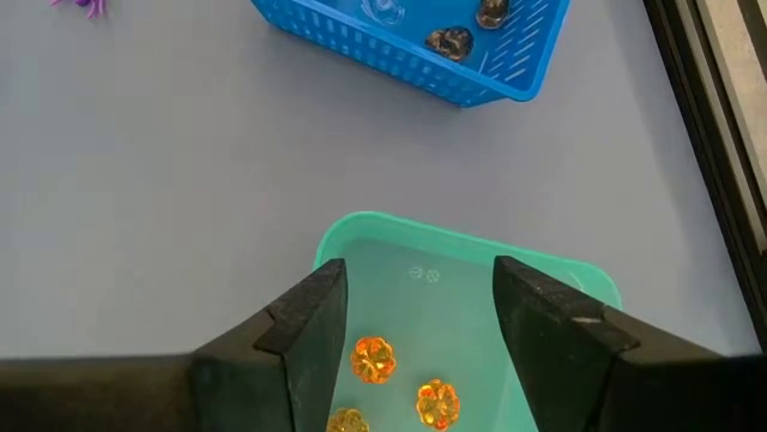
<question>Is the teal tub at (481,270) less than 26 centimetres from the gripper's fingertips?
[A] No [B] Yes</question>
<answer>B</answer>
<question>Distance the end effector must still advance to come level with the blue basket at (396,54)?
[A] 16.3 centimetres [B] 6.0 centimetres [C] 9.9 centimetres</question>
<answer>C</answer>
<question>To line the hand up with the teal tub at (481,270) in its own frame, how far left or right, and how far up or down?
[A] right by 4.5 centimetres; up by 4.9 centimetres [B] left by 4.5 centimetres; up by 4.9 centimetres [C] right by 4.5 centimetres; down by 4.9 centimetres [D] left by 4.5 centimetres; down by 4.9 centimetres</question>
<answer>C</answer>
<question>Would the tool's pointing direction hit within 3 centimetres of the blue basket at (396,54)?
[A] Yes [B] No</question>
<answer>B</answer>
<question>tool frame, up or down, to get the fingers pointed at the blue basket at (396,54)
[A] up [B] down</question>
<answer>A</answer>
